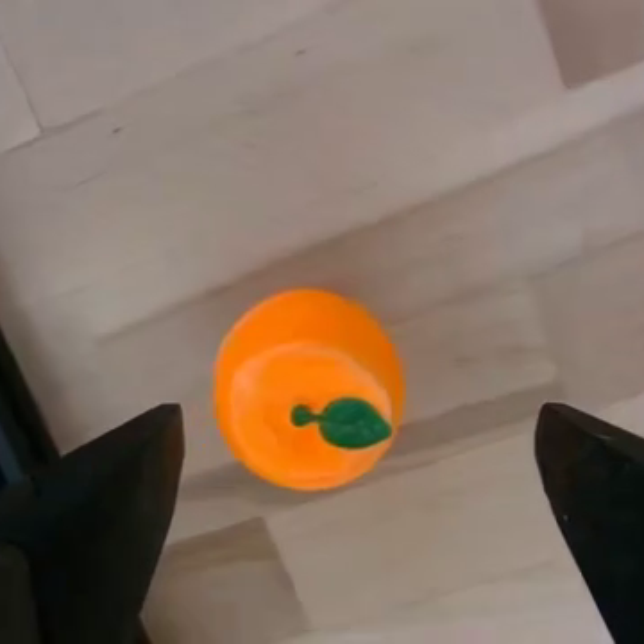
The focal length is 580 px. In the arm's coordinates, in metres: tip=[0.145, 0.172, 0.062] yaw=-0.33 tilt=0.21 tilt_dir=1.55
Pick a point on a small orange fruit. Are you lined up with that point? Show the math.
Small orange fruit: pixel (312, 392)
Spot straight below the gripper: (352, 400)
Error right in the image ≈ -0.009 m
Error up in the image ≈ 0.002 m
Image right, in the arm's axes = (cos(yaw), sin(yaw)) = (cos(-0.33), sin(-0.33)) = (0.946, -0.324)
Image up, in the arm's axes = (-sin(yaw), cos(yaw)) = (0.324, 0.946)
Move = error right × image right + error up × image up = -0.009 × (0.946, -0.324) + 0.002 × (0.324, 0.946) = (-0.008, 0.005) m
New position = tip + move = (0.145, 0.172) + (-0.008, 0.005) = (0.137, 0.177) m
Length of the move = √((-0.008)² + 0.005²) = 0.009 m
Lined up (within 0.02 m)? 0.009 < 0.02, so yes
